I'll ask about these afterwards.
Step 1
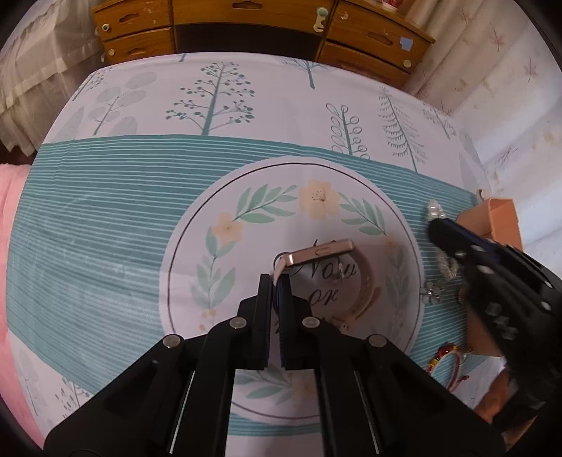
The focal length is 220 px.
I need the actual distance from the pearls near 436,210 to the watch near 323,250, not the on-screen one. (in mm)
141 millimetres
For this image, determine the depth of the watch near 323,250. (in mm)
123 millimetres
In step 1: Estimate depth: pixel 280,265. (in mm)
122 millimetres
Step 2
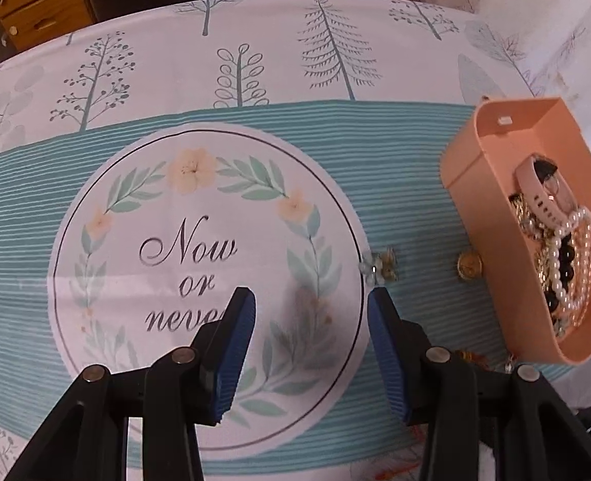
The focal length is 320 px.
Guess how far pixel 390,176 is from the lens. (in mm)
195 millimetres
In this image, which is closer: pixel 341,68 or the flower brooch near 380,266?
the flower brooch near 380,266
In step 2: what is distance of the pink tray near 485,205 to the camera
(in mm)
160 millimetres
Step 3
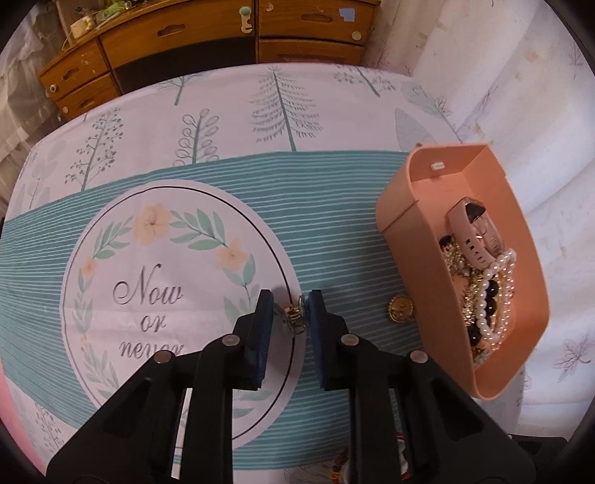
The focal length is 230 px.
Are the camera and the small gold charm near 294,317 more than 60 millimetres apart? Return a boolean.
true
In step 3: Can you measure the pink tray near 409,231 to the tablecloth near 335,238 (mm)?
50 millimetres
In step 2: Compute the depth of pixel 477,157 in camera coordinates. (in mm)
154 millimetres
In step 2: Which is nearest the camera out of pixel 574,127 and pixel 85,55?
pixel 574,127
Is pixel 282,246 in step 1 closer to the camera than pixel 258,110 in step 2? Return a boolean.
true
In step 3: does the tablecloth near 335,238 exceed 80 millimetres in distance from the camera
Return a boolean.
true
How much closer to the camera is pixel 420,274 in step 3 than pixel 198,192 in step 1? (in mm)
28 millimetres
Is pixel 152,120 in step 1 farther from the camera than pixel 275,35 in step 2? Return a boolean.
false
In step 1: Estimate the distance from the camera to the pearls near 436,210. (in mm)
171 millimetres
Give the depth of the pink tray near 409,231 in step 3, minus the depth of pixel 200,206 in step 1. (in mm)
-23 millimetres
